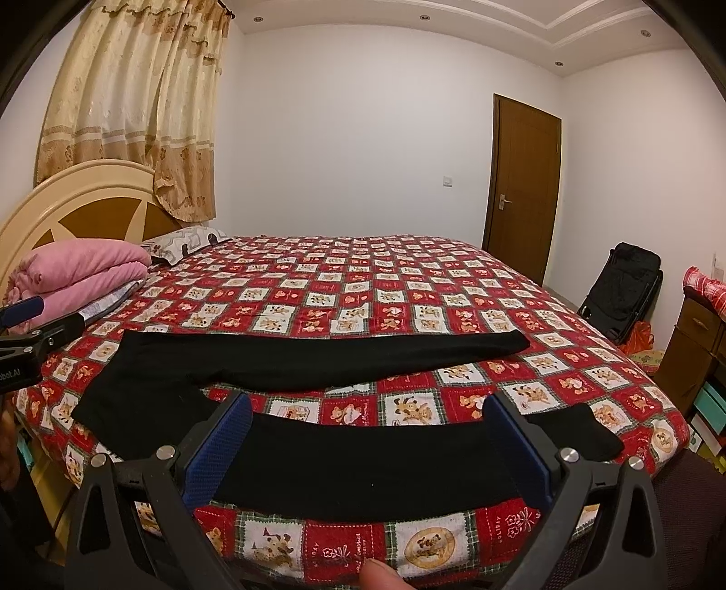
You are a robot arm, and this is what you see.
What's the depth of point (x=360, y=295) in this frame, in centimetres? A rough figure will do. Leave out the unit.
79

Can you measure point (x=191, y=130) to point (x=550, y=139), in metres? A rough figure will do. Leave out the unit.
3.28

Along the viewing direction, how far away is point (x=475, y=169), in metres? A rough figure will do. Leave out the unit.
2.26

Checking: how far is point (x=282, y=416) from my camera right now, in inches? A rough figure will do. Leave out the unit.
14

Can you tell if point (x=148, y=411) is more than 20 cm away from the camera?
yep

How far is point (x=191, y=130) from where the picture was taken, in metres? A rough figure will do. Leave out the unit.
1.26

